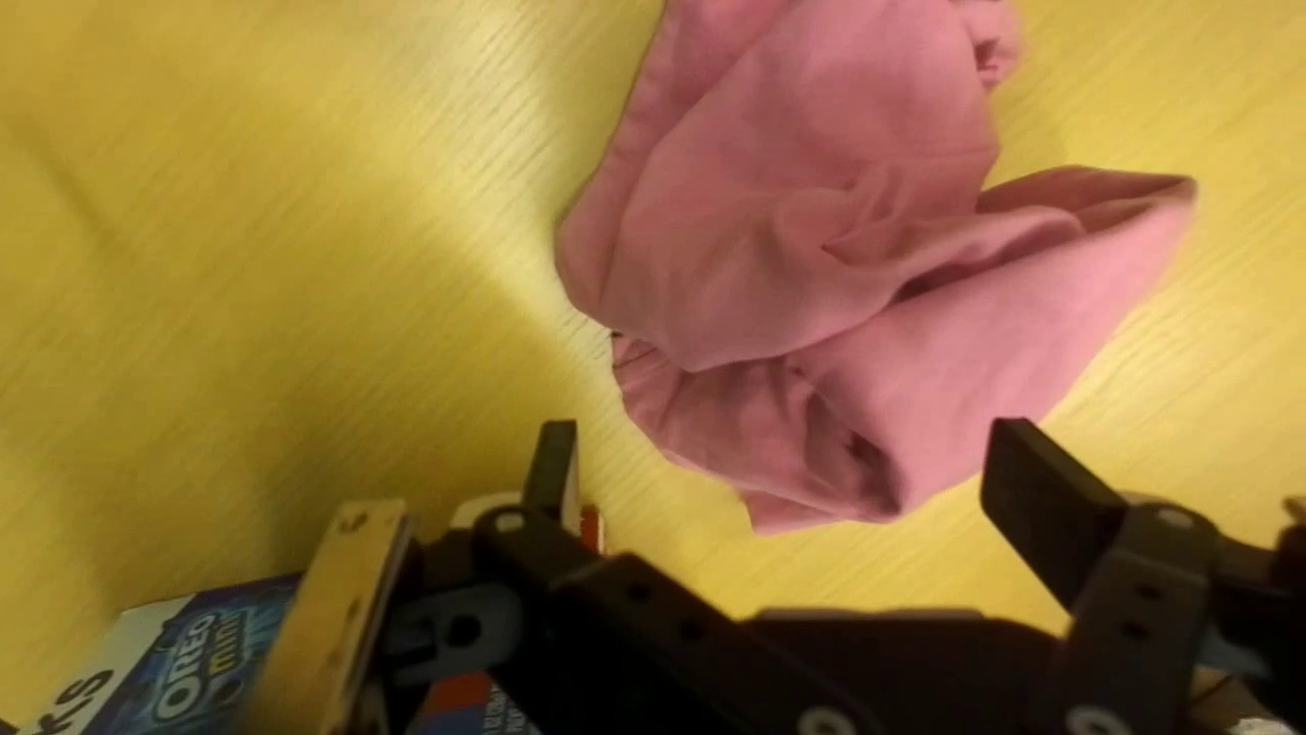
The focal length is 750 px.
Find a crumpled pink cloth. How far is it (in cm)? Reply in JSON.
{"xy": [815, 234], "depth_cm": 21.7}
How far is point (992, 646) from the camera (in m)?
0.091
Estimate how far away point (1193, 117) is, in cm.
30.2
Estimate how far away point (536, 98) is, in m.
0.288
